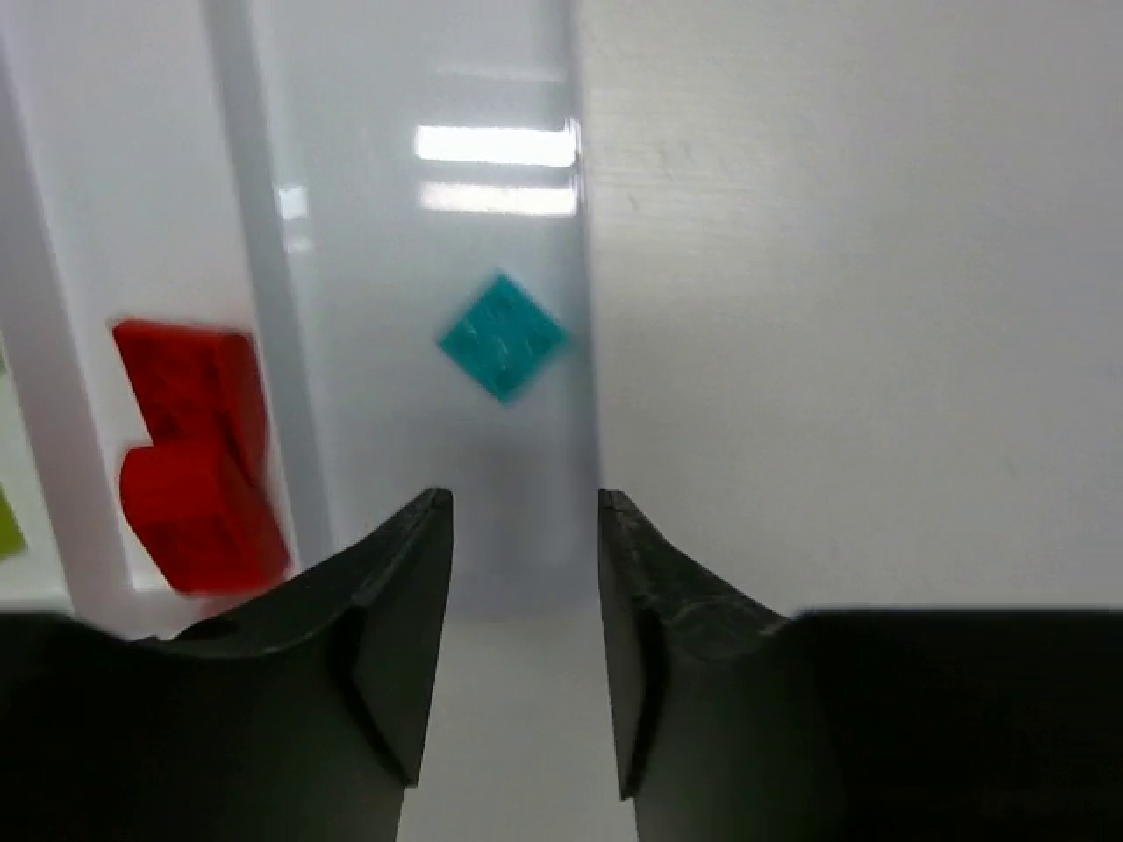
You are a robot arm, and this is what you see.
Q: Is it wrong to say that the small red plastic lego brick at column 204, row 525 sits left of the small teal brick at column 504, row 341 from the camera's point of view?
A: no
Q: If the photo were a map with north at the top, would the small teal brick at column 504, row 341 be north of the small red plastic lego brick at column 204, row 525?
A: yes
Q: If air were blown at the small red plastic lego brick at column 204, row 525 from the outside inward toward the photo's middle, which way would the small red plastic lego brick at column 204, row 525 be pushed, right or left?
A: right
